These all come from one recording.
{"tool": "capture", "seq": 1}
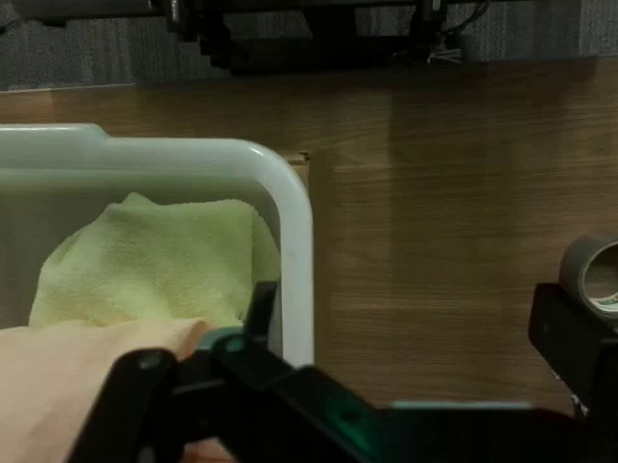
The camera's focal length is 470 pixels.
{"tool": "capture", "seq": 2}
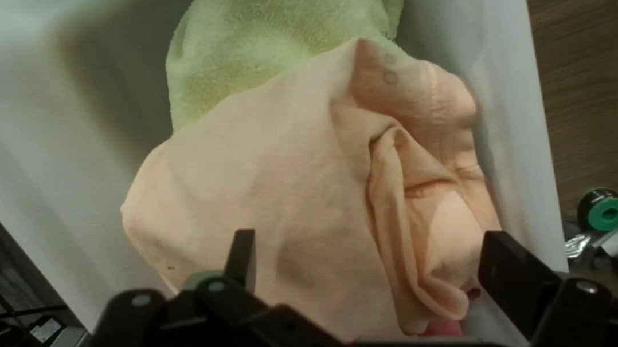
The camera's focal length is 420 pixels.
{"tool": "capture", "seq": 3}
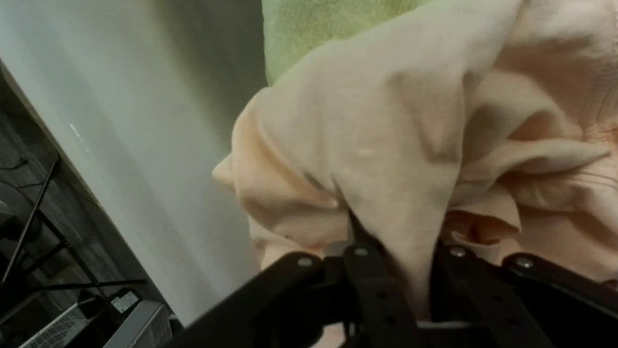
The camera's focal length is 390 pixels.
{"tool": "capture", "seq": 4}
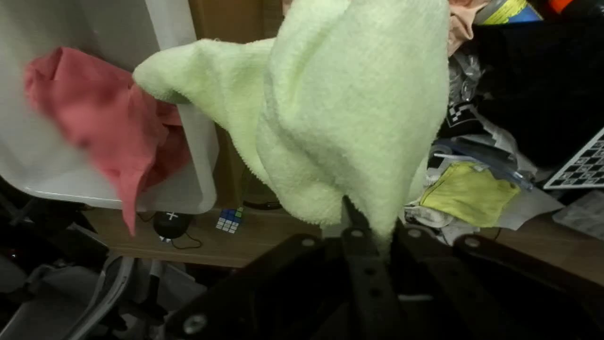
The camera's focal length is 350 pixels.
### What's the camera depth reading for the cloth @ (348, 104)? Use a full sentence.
The camera sees the cloth @ (348, 104) at a depth of 12.2 centimeters.

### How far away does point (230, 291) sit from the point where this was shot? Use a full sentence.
Looking through the camera, point (230, 291) is about 9.6 centimeters away.

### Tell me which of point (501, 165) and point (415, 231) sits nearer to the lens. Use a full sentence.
Measured from the camera, the closer of point (501, 165) and point (415, 231) is point (415, 231).

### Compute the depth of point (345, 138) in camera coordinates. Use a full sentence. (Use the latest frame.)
The distance from the camera to point (345, 138) is 12.6 centimeters.

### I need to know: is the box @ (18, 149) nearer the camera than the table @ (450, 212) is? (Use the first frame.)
Yes.

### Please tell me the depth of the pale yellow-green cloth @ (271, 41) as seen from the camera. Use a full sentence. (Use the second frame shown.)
Looking through the camera, the pale yellow-green cloth @ (271, 41) is about 19.8 centimeters away.

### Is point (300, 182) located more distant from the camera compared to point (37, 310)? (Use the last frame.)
No.

